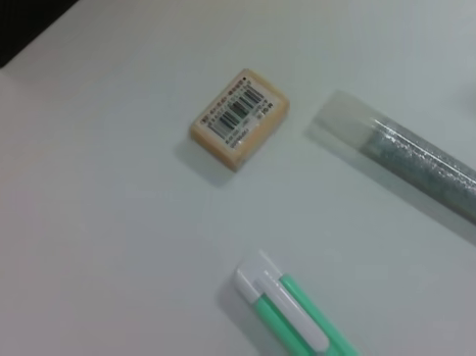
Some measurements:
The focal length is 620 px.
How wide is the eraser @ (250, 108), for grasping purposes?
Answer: 24 millimetres
